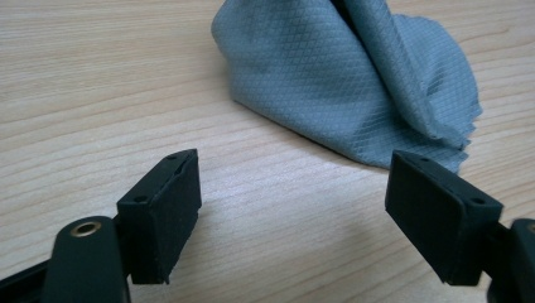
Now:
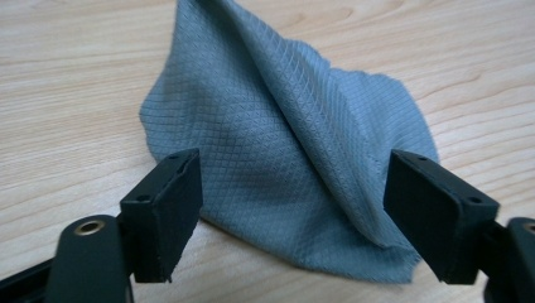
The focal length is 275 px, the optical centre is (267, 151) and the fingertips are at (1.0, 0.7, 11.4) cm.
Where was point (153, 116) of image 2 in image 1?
[228, 23]
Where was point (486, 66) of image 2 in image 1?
[513, 22]
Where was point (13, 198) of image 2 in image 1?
[93, 98]
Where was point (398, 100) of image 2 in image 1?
[437, 36]
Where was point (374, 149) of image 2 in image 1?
[418, 73]
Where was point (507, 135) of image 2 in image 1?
out of view
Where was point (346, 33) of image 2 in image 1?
out of view
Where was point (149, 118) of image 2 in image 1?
[224, 25]
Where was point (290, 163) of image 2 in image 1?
[356, 61]
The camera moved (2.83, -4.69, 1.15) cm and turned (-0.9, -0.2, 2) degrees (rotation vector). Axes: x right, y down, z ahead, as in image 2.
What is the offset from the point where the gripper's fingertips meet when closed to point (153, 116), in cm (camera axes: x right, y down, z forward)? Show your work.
Same point in image 1: (228, 23)
Lens distortion: small
With the camera's turn undone = (228, 23) rotated by (0.9, 0.2, -2) degrees = (224, 19)
Disparity in y = 19 - 116 = -97 px
Pixels from centre = 19 - 151 = -132 px
Depth = (focal length * move down - pixels from centre * move ahead) / disparity = (275 * (-4.69) - (-132) * 1.15) / (-97) = (-1289.75 - (-151.8)) / (-97) = -1137.95 / (-97) = 11.7 cm
Right of the camera = (x - centre x) * depth / focal length = (153 - 267) * 11.7 / 275 = -4.9 cm
Down from the camera = (y - centre y) * depth / focal length = (116 - 151) * 11.7 / 275 = -1.5 cm
From the fingertips = (right, down, depth) - fingertips = (-4.9, -1.5, 11.7) - (1.0, 0.7, 11.4) = (-5.9, -2.2, 0.3) cm
Between the fingers? no
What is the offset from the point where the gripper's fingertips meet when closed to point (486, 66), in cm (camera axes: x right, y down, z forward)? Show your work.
Same point in image 1: (513, 22)
Lens distortion: small
With the camera's turn undone = (513, 22) rotated by (0.9, 0.2, -2) degrees = (512, 8)
Disparity in y = 8 - 66 = -58 px
Pixels from centre = 8 - 151 = -143 px
Depth = (focal length * move down - pixels from centre * move ahead) / disparity = (275 * (-4.69) - (-143) * 1.15) / (-58) = (-1289.75 - (-164.45)) / (-58) = -1125.3 / (-58) = 19.4 cm
Right of the camera ≈ 15.6 cm
Down from the camera ≈ -6.1 cm
From the fingertips = (right, down, depth) - fingertips = (15.6, -6.1, 19.4) - (1.0, 0.7, 11.4) = (14.6, -6.8, 8.0) cm
Between the fingers? no
